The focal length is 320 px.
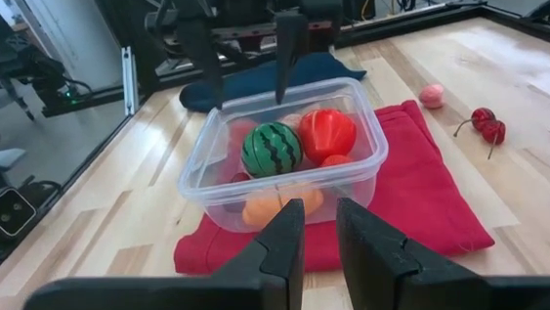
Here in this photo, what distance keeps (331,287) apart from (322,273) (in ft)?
0.04

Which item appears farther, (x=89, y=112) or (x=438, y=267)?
(x=89, y=112)

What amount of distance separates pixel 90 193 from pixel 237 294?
462 millimetres

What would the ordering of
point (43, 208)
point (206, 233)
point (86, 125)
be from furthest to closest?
point (86, 125) > point (43, 208) > point (206, 233)

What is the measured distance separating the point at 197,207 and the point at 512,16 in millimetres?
613

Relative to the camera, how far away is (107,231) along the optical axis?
0.35 metres

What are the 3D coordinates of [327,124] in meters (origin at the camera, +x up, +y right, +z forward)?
(0.030, 0.053, 0.314)

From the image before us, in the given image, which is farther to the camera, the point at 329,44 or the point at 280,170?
the point at 329,44

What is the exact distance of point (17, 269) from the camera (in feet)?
1.10

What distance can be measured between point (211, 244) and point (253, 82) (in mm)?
350

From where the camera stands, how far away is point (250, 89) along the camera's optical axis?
1.760 feet

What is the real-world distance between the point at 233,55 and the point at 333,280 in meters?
0.58

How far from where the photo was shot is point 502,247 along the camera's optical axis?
0.22 m

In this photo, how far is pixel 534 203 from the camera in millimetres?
239

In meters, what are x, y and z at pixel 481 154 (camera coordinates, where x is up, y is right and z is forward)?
(0.001, 0.203, 0.301)

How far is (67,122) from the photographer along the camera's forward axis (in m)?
0.70

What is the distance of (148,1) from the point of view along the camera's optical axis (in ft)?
2.10

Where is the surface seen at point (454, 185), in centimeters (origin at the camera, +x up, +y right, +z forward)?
(-2.6, 15.4, 26.2)

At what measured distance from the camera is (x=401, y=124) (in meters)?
0.35

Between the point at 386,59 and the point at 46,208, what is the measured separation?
56.4 centimetres

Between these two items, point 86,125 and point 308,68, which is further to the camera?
point 86,125

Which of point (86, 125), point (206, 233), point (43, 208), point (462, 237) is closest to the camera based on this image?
point (462, 237)

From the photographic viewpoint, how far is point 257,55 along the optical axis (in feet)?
2.30
